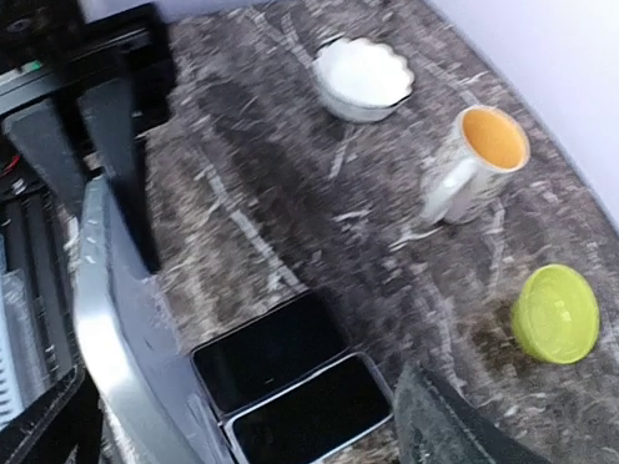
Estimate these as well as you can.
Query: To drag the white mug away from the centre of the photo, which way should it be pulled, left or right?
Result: Right.
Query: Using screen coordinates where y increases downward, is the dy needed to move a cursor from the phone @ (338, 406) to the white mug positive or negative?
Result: Negative.
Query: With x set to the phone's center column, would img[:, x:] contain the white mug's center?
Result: Yes.
